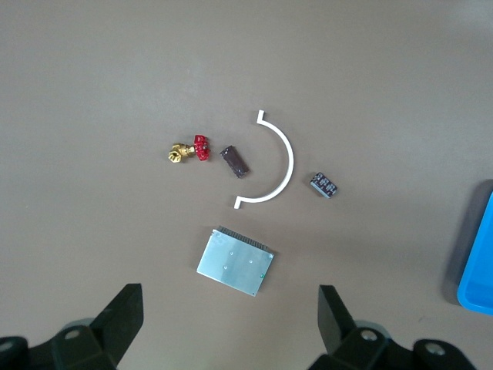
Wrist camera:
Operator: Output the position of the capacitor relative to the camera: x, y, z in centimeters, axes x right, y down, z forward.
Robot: [-2.7, -5.2, 58.3]
